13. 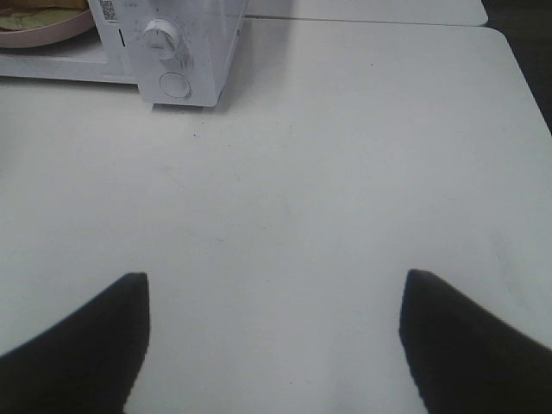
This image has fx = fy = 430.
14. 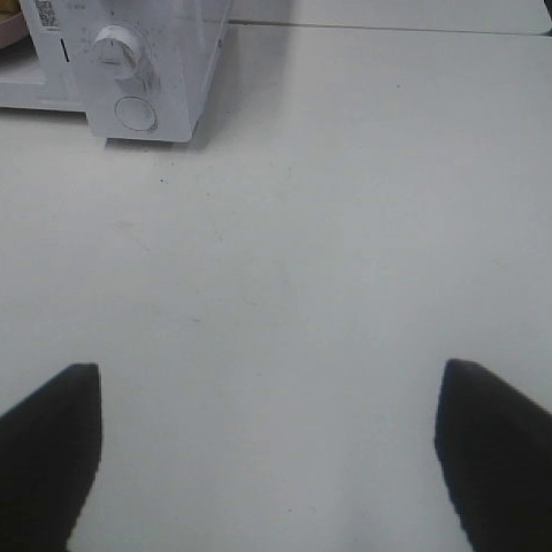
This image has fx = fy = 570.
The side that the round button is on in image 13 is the left.
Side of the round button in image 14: left.
